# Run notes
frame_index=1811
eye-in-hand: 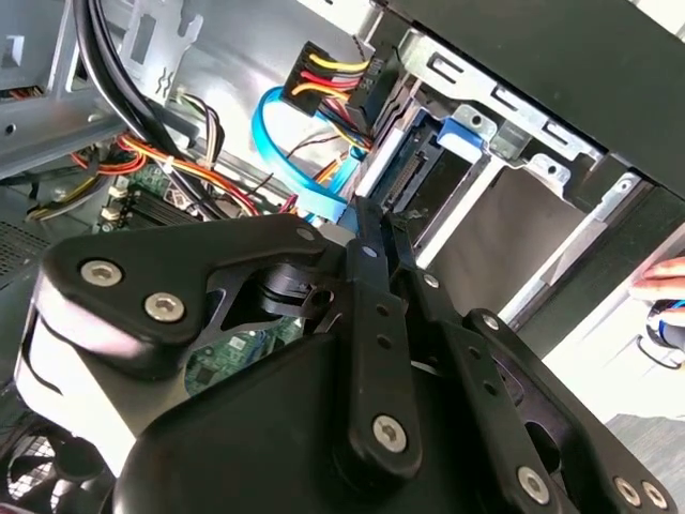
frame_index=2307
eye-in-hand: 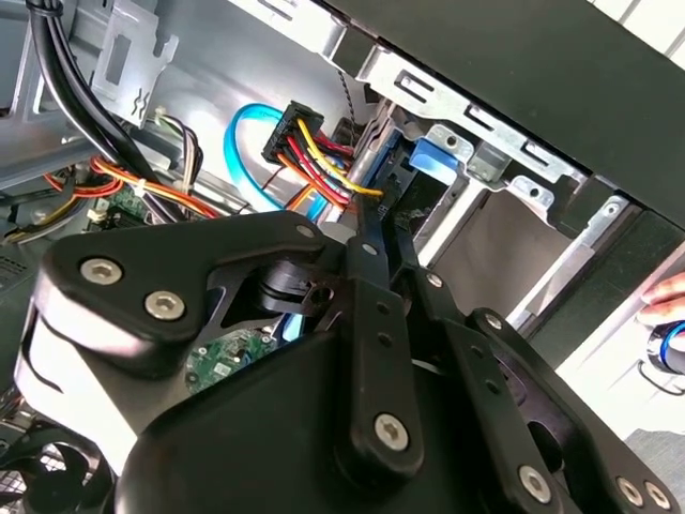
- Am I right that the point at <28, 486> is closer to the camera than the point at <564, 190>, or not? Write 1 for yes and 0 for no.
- 0
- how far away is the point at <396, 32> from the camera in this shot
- About 12.0 cm.
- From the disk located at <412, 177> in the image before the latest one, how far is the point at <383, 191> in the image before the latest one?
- About 1.4 cm.
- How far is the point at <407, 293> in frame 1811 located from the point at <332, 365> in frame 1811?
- About 4.5 cm.
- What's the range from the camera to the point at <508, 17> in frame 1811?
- About 12.7 cm.
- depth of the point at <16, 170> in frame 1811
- About 19.8 cm.
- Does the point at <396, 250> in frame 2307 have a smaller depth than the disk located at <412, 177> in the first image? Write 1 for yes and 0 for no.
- 1
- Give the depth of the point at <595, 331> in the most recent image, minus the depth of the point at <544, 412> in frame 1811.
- 6.2 cm.
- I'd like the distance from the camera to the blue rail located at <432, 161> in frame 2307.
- About 14.5 cm.
